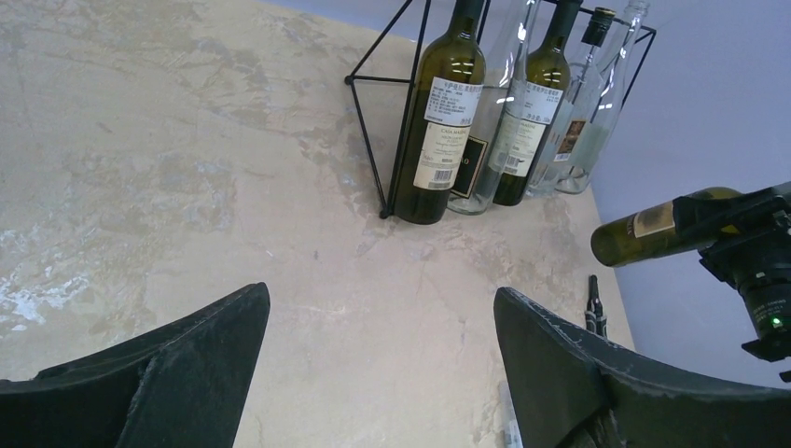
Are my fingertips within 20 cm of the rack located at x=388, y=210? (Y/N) N
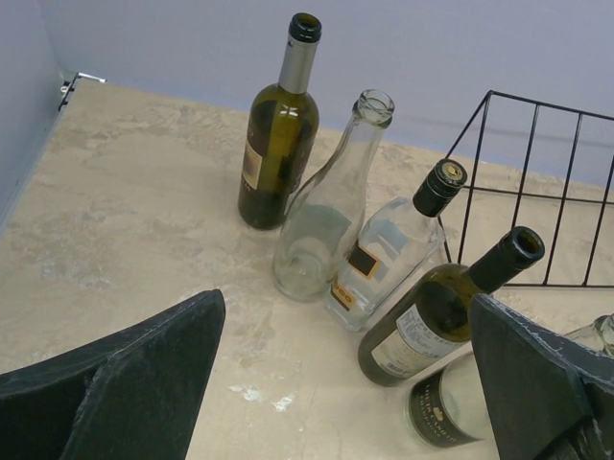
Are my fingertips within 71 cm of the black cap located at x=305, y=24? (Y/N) Y
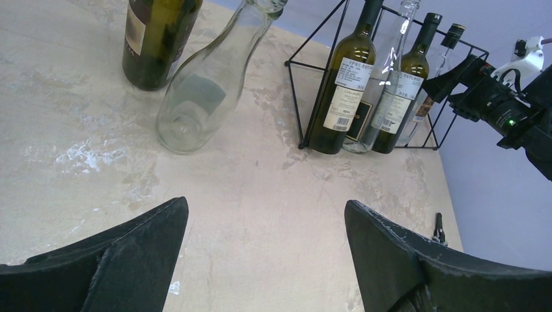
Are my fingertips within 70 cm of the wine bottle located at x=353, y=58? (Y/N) Y
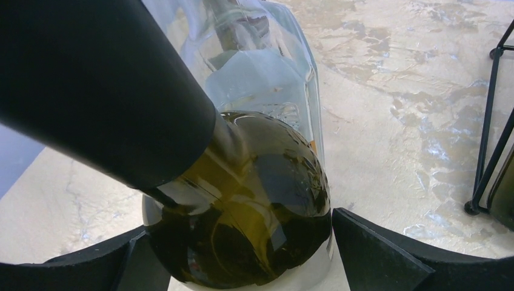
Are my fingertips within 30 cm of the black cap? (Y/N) Y
